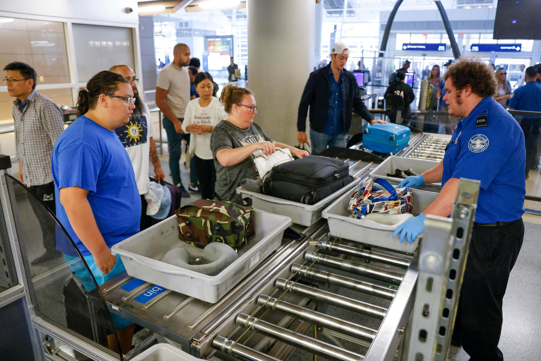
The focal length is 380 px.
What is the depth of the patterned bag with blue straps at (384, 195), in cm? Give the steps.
Endpoints: (348, 207), (412, 199)
Physical size ≈ 31.1 cm
Size in the image = sqrt((412 - 348)^2 + (207 - 199)^2) = 64 px
Depth = focal length * physical size / size in the image = 380 * 31.1 / 64 = 184.7 cm
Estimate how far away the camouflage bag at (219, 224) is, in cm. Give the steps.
Endpoints: (177, 222), (254, 225)
Physical size ≈ 31.5 cm
Size in the image = sqrt((254 - 177)^2 + (225 - 222)^2) = 77 px
Depth = focal length * physical size / size in the image = 380 * 31.5 / 77 = 155.5 cm
